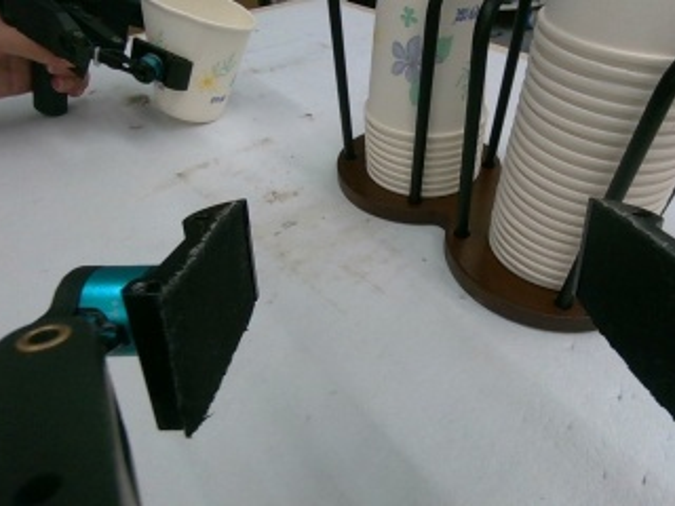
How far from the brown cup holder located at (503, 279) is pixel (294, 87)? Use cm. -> ~29.5cm
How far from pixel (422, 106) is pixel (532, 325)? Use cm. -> ~11.7cm
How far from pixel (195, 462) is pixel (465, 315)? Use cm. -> ~12.8cm
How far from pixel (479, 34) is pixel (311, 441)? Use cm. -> ~16.8cm
